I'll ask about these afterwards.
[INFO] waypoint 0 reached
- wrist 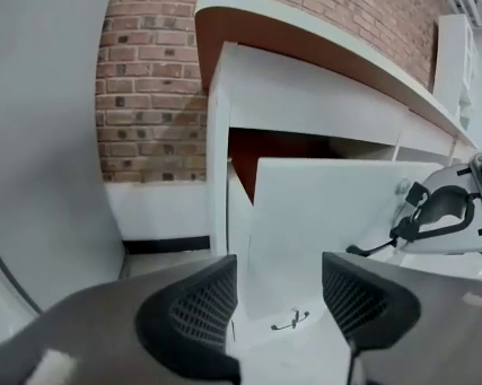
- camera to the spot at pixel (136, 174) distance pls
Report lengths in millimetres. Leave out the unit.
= 701
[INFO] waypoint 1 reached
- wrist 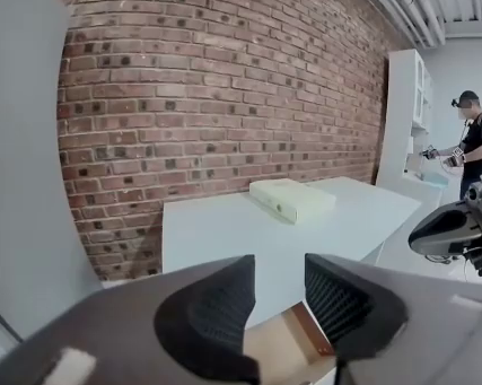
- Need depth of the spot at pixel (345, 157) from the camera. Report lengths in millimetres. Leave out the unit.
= 1141
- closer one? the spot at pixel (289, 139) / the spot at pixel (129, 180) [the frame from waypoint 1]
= spot at pixel (129, 180)
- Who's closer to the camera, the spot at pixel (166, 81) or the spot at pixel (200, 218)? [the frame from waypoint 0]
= spot at pixel (166, 81)
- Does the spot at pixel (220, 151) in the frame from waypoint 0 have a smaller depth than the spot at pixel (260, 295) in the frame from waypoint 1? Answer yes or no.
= Yes.
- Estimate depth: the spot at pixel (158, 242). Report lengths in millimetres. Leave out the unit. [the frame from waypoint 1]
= 819
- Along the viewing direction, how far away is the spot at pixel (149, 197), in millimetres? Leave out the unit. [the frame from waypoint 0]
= 727
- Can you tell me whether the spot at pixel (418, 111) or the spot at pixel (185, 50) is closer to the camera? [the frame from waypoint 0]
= spot at pixel (418, 111)
